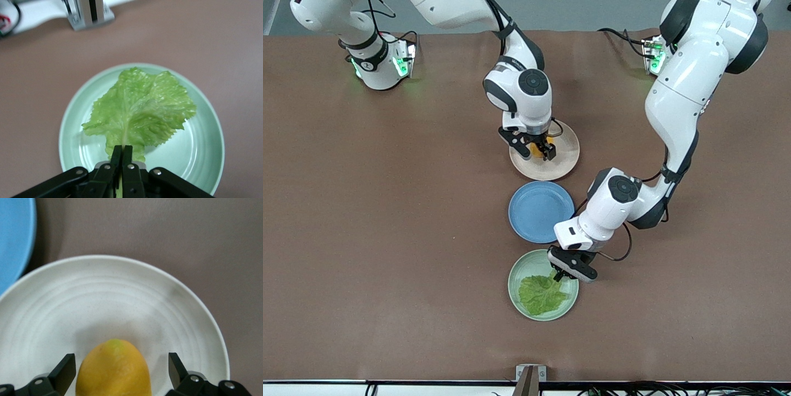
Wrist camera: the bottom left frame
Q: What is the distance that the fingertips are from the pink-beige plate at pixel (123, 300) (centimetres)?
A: 5.8
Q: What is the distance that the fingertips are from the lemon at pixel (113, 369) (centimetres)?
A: 4.7
